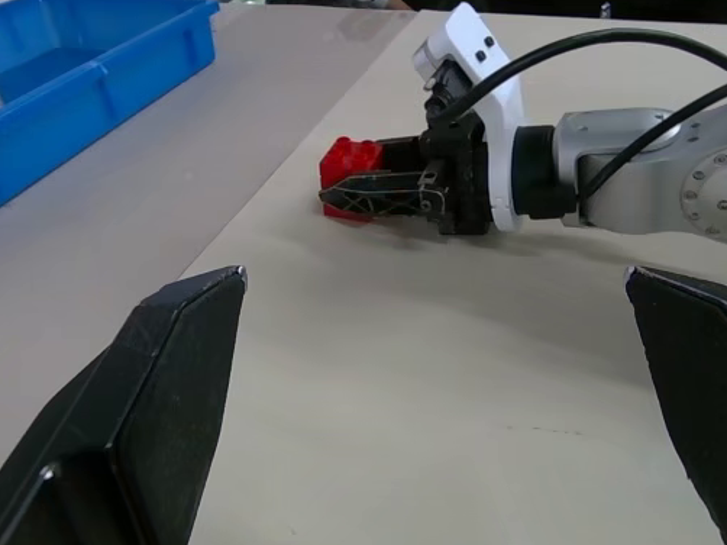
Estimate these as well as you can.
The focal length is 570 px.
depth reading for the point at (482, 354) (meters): 0.268
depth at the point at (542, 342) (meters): 0.270
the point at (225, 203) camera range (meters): 0.392
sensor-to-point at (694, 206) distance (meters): 0.247
